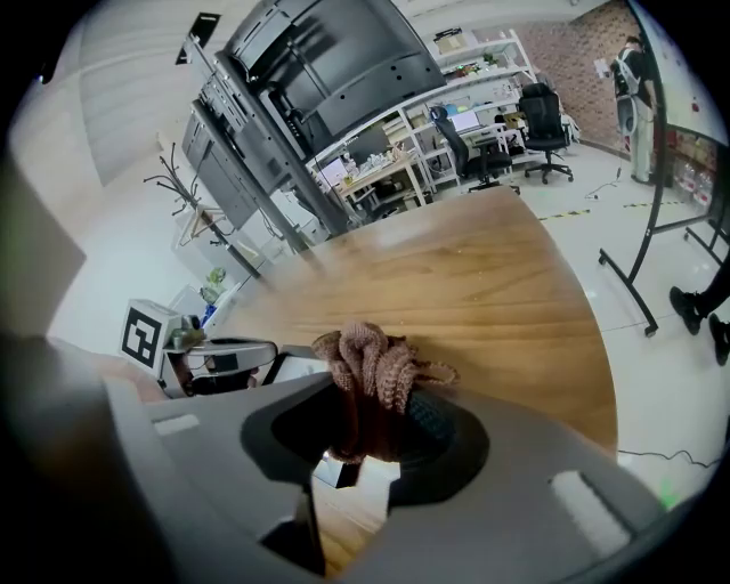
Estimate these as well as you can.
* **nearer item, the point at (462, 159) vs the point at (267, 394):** the point at (267, 394)
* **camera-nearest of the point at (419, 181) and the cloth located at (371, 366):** the cloth located at (371, 366)
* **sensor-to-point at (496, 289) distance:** 14.2 centimetres
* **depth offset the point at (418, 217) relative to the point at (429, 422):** 26.8 centimetres
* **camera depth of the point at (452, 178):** 223.7 centimetres
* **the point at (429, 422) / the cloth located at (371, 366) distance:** 4.0 centimetres
